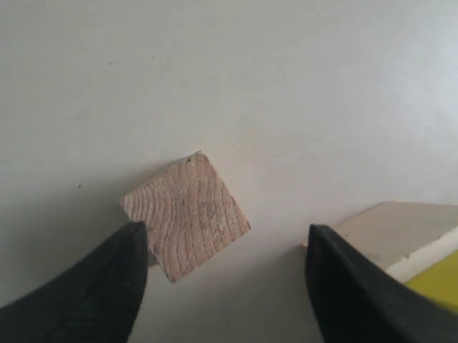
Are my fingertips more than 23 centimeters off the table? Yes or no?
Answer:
no
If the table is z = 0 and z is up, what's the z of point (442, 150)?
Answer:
0.0 centimeters
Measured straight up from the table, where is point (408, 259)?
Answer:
7.8 centimeters
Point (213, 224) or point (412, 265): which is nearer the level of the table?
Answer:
point (213, 224)
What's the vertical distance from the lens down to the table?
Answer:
22.4 centimeters
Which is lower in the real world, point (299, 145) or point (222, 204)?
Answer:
point (299, 145)
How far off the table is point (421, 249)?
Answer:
7.8 centimeters
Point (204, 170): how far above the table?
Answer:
5.0 centimeters
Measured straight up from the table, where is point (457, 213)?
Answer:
6.4 centimeters
